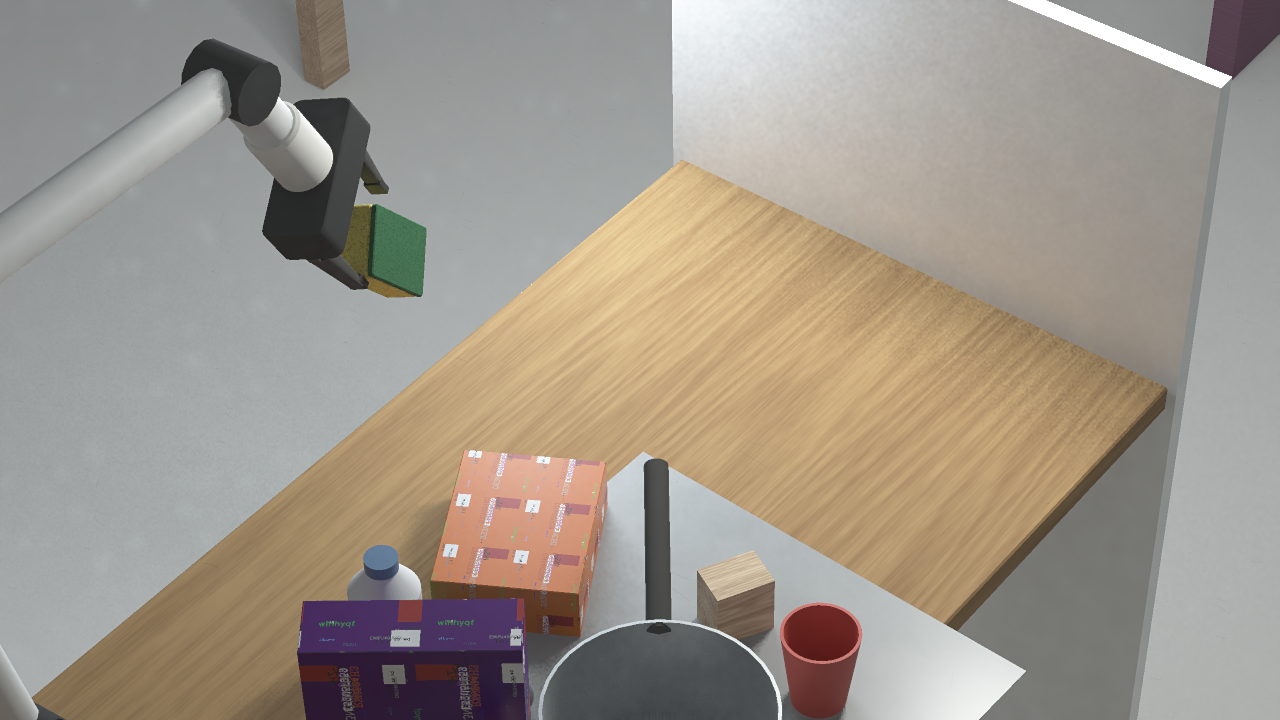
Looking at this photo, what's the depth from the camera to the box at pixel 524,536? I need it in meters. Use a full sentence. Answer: The box at pixel 524,536 lies at roughly 2.69 m from the camera.
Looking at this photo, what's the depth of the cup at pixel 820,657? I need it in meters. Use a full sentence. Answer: The cup at pixel 820,657 lies at roughly 2.62 m from the camera.
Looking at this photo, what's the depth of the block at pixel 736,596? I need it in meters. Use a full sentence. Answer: The block at pixel 736,596 lies at roughly 2.63 m from the camera.
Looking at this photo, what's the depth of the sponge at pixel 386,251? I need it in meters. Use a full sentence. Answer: The sponge at pixel 386,251 lies at roughly 2.63 m from the camera.
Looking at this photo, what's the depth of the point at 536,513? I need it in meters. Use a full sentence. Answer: The point at 536,513 lies at roughly 2.71 m from the camera.
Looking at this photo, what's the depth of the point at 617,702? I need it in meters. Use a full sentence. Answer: The point at 617,702 lies at roughly 2.58 m from the camera.
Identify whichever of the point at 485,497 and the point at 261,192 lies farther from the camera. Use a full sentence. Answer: Between the point at 485,497 and the point at 261,192, the more distant from the lens is the point at 261,192.
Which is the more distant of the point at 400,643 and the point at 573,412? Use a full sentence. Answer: Of the point at 400,643 and the point at 573,412, the more remote from the camera is the point at 573,412.
